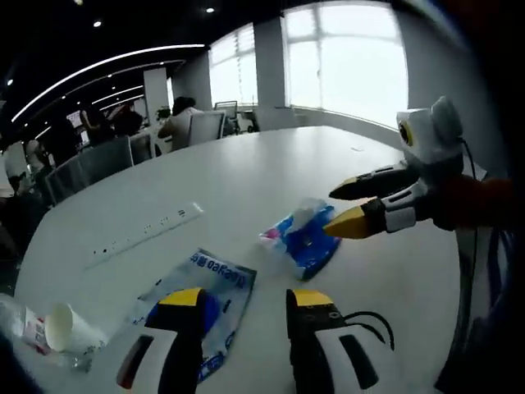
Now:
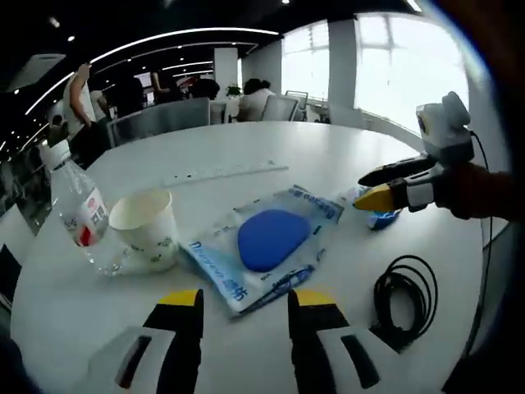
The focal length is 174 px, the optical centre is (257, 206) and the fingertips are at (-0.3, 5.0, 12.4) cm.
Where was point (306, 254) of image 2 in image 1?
[216, 337]
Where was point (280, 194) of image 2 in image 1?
[183, 266]
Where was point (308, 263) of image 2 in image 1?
[219, 349]
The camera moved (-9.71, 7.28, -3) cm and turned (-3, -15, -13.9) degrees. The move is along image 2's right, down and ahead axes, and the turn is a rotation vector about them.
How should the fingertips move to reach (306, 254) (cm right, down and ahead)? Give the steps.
In image 1: (216, 337)
Lens distortion: too large to triangulate
Depth by eye ≈ 19.6 cm
Right of the camera ≈ 5.8 cm
Down from the camera ≈ 5.6 cm
Offset = (right, down, depth) − fingertips = (5.8, 5.6, 19.6) − (-0.3, 5.0, 12.4) = (6.1, 0.6, 7.2) cm
Would closing now pinch that exact spot? no
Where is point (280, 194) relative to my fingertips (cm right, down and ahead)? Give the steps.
In image 1: (183, 266)
Lens distortion: too large to triangulate
Depth by eye ≈ 27.6 cm
Right of the camera = (x − centre x) × depth / focal length = (280 − 257) × 27.6 / 174 = 3.6 cm
Down from the camera = (y − centre y) × depth / focal length = (194 − 206) × 27.6 / 174 = -1.9 cm
Offset = (right, down, depth) − fingertips = (3.6, -1.9, 27.6) − (-0.3, 5.0, 12.4) = (3.9, -6.9, 15.2) cm
Would closing now pinch that exact spot? no
